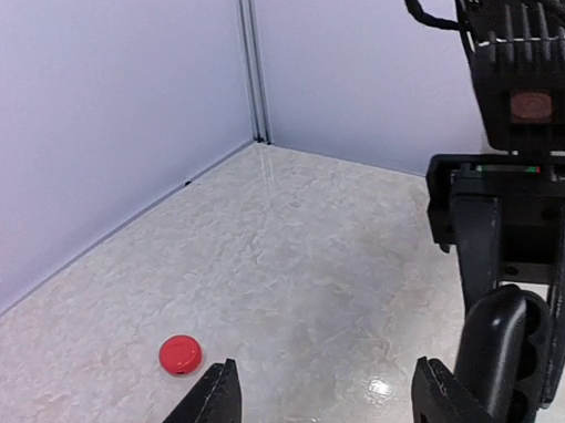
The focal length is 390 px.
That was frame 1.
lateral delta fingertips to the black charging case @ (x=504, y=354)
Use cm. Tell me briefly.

5.2 cm right, more or less.

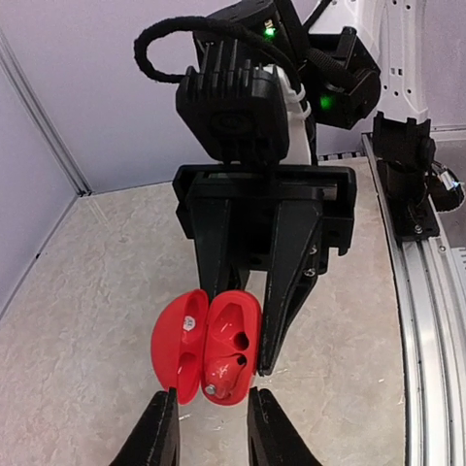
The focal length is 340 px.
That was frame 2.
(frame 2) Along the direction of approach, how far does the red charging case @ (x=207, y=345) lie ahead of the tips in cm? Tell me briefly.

Estimated 4.0 cm.

